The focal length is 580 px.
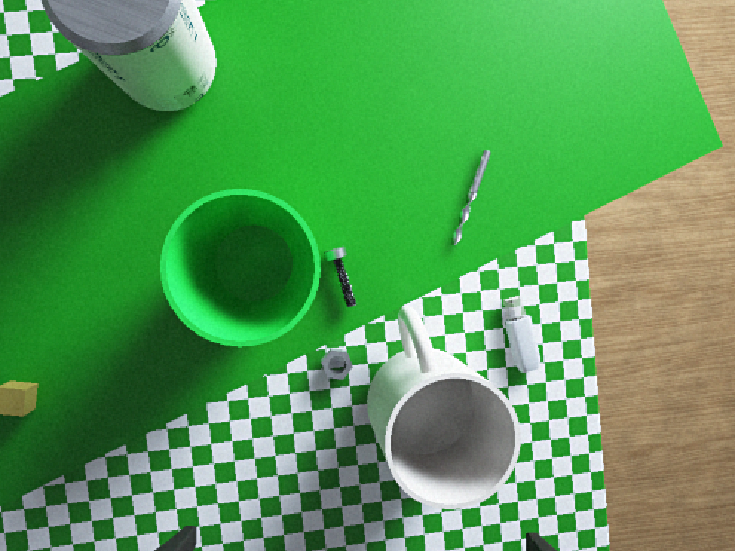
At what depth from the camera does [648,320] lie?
1.346 m

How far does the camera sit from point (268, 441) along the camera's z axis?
1.328 feet

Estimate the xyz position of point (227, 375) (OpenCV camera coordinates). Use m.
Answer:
(-0.097, 0.069, 0.399)

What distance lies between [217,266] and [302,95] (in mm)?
131

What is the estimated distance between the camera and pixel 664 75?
42.7 cm

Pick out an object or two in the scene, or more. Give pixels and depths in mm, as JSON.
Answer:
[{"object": "block", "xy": [15, 398], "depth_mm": 365}, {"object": "bolt", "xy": [342, 274], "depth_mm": 394}, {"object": "can", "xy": [128, 9], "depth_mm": 265}, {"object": "mug", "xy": [441, 424], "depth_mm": 415}, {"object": "plug", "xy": [521, 336], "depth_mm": 410}, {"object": "cup", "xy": [239, 268], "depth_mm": 392}]

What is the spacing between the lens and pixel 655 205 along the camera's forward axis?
4.381ft

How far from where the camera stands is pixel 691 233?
1.349 meters

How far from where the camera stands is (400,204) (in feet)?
1.338

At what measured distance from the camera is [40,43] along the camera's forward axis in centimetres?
37.4

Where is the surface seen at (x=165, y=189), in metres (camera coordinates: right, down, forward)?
(-0.137, -0.058, 0.388)

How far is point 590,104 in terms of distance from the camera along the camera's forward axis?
0.422m

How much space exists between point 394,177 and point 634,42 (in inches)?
7.94

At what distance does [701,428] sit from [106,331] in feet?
4.635

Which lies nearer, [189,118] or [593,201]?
[189,118]

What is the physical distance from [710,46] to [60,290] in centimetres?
146.6
